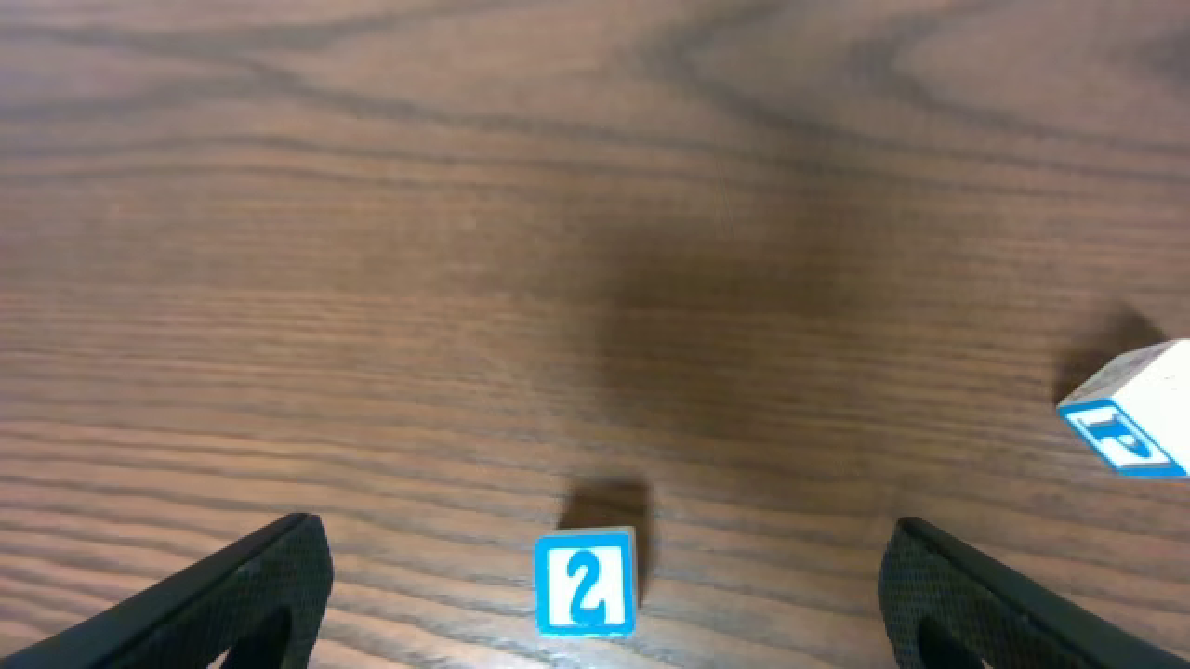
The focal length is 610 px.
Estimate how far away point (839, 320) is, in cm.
22.2
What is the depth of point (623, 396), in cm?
22.5
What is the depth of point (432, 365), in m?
0.237
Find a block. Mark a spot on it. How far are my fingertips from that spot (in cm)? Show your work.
Where the fingertips would meet: pixel (594, 549), depth ≈ 9.5 cm
Block: pixel (584, 558), depth ≈ 18.3 cm
Ahead = object depth - fingertip depth = 18.3 - 9.5 = 8.8 cm
Right of the fingertips ≈ -0.4 cm
Down from the fingertips ≈ 3.4 cm
Total distance = sqrt(ahead^2 + right^2 + down^2) = sqrt(8.8^2 + (-0.4)^2 + 3.4^2) = 9.4 cm
